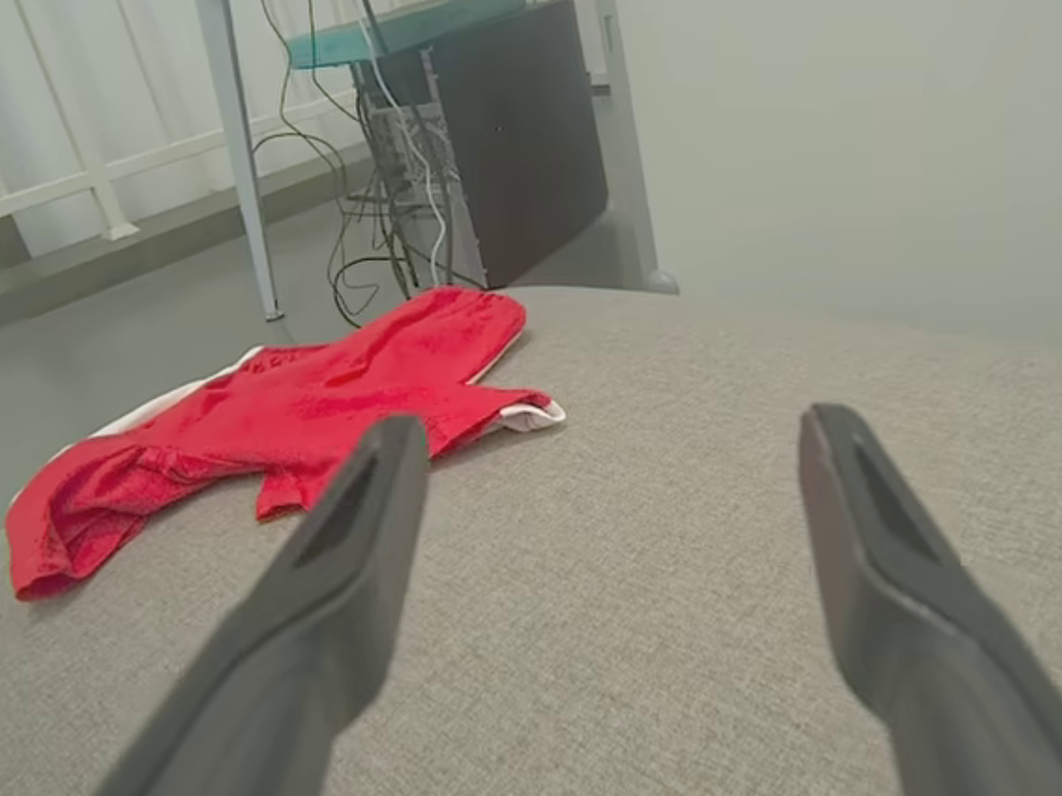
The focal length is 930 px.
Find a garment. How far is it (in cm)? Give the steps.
Position in the image: (281, 422)
Edges: (6, 523), (505, 355)
Size in the image = √((505 − 6)² + (523 − 355)²) = 527 px
Real size ≈ 24.4 cm
Distance from the camera = focal length × real size ÷ size in the image = 930 × 24.4 ÷ 527 = 43.1 cm
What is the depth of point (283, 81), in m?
2.550
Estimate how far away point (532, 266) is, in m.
1.823
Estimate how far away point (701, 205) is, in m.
0.896
